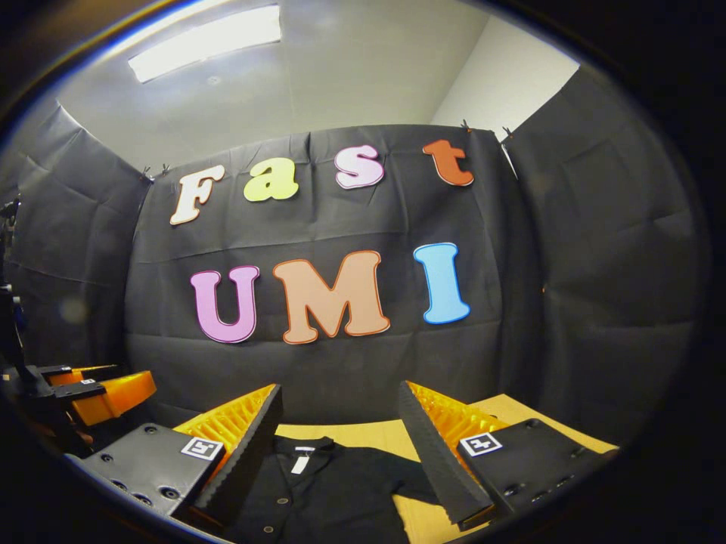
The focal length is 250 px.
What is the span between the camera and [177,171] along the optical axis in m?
0.971

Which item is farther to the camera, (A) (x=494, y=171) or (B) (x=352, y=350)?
(A) (x=494, y=171)

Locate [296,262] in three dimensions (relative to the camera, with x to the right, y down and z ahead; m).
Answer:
(-0.223, -0.040, 0.822)

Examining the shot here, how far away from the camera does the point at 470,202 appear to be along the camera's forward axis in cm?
91.5

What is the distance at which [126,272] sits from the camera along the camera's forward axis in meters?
0.798

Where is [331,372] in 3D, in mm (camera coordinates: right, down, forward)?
(-95, 365, 738)

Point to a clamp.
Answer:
(6, 310)

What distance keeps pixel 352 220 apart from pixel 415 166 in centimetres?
39.7

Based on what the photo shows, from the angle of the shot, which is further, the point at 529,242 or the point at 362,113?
the point at 362,113

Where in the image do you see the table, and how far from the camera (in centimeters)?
[354,432], 60.6 centimeters

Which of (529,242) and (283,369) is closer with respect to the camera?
(283,369)

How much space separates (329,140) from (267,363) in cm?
108.5

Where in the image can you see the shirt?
(324, 491)

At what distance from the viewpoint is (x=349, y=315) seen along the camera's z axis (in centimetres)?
78.6

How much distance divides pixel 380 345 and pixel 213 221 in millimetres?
847

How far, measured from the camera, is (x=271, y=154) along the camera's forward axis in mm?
979

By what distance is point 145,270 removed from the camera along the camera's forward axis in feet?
2.690

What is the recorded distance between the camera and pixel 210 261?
827 millimetres

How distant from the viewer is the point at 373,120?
1.917 metres

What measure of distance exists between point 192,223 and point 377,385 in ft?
3.411
